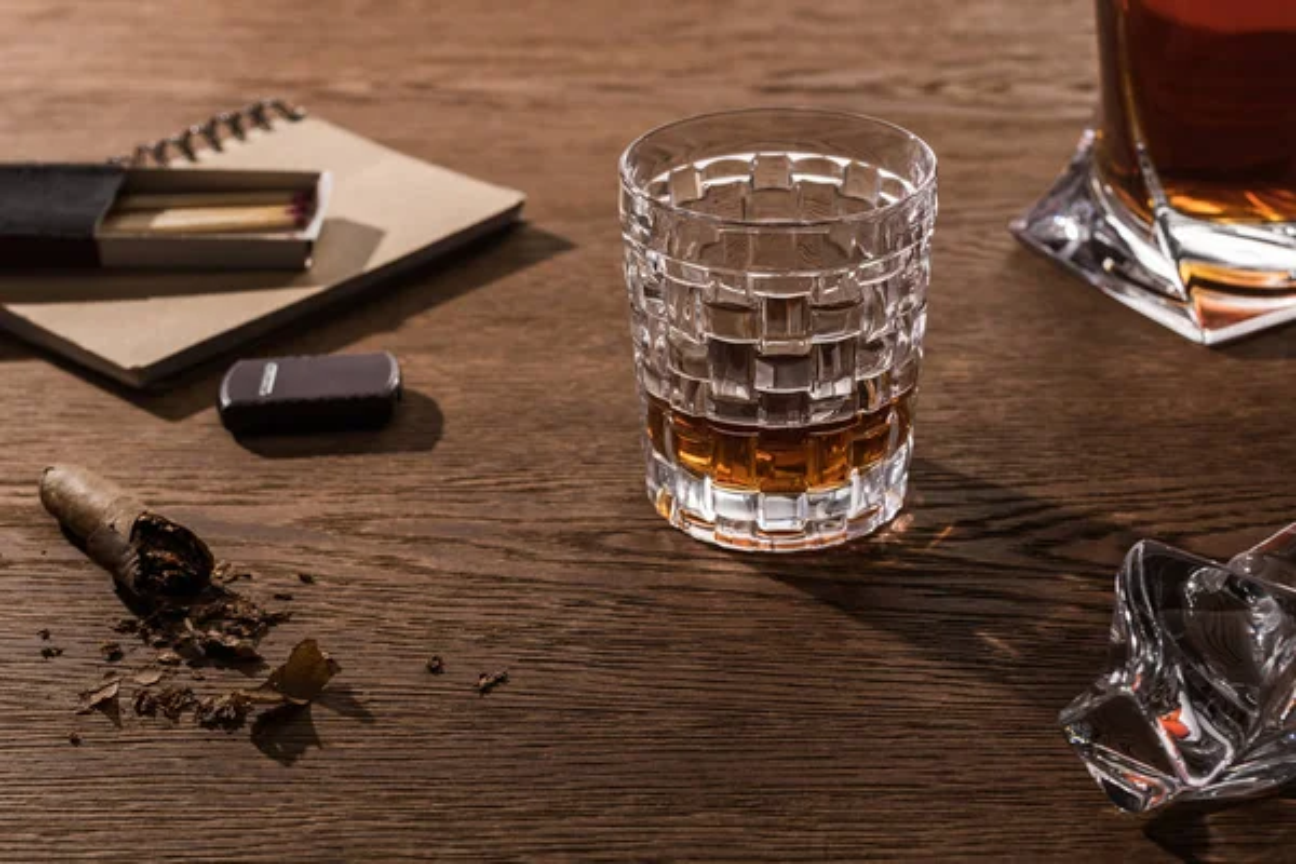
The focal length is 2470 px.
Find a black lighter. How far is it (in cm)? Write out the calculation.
Position in the image: (309, 394)
Edge pixels: (221, 400), (398, 385)
Size in the image = √((398 - 221)² + (400 - 385)²) = 178 px
Physical size ≈ 5.0 cm
Depth = focal length × physical size / size in the image = 2470 × 5.0 / 178 = 69.4 cm
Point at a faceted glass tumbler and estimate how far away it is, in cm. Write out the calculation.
Position in the image: (776, 318)
Edge pixels: (776, 111), (776, 547)
Size in the image = 547 - 111 = 436 px
Physical size ≈ 10.8 cm
Depth = focal length × physical size / size in the image = 2470 × 10.8 / 436 = 61.2 cm
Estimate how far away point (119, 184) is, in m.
0.78
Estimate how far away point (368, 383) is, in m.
0.69
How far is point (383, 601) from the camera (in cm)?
61.5
